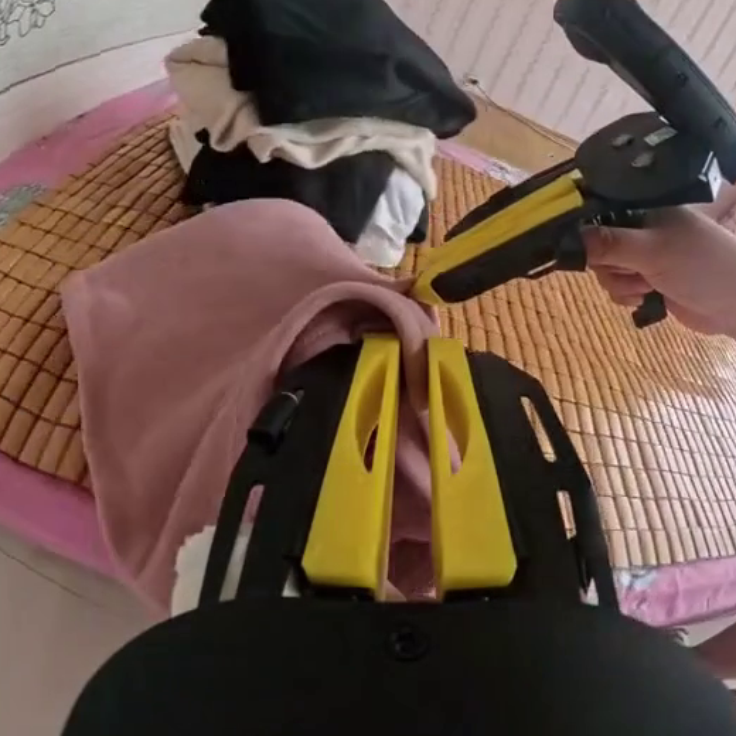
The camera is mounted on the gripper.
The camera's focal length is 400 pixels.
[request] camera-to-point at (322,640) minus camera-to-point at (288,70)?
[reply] -20.0 centimeters
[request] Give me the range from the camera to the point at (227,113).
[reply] 29.2 centimeters
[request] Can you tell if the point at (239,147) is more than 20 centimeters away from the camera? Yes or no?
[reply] yes
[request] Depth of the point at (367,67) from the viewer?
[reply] 25.8 centimeters
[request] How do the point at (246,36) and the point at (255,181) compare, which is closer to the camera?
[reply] the point at (246,36)
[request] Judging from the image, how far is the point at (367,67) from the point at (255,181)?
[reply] 13.9 centimeters
